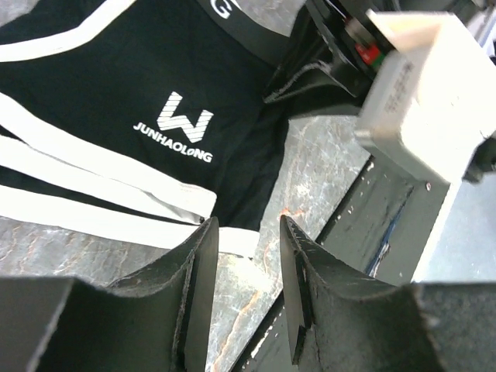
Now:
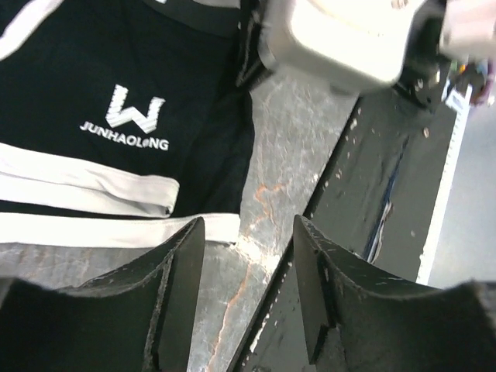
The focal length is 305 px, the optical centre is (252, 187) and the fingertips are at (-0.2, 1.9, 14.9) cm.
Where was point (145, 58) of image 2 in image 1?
[201, 70]
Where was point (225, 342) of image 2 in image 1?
[232, 346]
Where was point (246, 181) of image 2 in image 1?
[270, 202]
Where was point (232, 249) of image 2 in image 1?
[251, 263]
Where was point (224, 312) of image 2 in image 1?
[235, 318]
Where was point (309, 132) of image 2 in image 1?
[333, 166]
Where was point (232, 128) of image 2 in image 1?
[264, 150]
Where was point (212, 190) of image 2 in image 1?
[241, 206]
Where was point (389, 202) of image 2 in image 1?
[387, 243]
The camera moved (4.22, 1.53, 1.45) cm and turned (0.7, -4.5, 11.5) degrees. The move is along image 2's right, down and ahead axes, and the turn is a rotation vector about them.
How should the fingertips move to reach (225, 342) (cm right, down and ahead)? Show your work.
Same point in image 1: (232, 346)
Lens distortion: small
Corrected for the turn = (232, 346) rotated by (-0.7, 4.5, -11.5) degrees = (289, 349)
Shift in x = 289 - 225 = 64 px
Pixels from centre = 289 - 252 = 37 px
Depth = (focal length · move right - pixels from centre · move ahead) / shift = (305 · 4.22 - 37 · 1.45) / 64 = (1287.1 - 53.65) / 64 = 1233.45 / 64 = 19.3 cm
Right of the camera = (x - centre x) · depth / focal length = (225 - 252) · 19.3 / 305 = -1.7 cm
Down from the camera = (y - centre y) · depth / focal length = (342 - 187) · 19.3 / 305 = 9.8 cm
Offset = (right, down, depth) - fingertips = (-1.7, 9.8, 19.3) - (-0.2, 1.9, 14.9) = (-1.5, 7.9, 4.4) cm
Would the fingertips close on that exact spot? no
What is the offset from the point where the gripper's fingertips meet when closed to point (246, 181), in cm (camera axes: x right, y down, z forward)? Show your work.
Same point in image 1: (270, 202)
Lens distortion: small
Corrected for the turn = (270, 202) rotated by (-0.7, 4.5, -11.5) degrees = (297, 200)
Shift in x = 297 - 246 = 51 px
Pixels from centre = 297 - 252 = 45 px
Depth = (focal length · move right - pixels from centre · move ahead) / shift = (305 · 4.22 - 45 · 1.45) / 51 = (1287.1 - 65.25) / 51 = 1221.85 / 51 = 24.0 cm
Right of the camera = (x - centre x) · depth / focal length = (246 - 252) · 24.0 / 305 = -0.5 cm
Down from the camera = (y - centre y) · depth / focal length = (181 - 187) · 24.0 / 305 = -0.5 cm
Offset = (right, down, depth) - fingertips = (-0.5, -0.5, 24.0) - (-0.2, 1.9, 14.9) = (-0.3, -2.4, 9.1) cm
Would the fingertips close on that exact spot? no
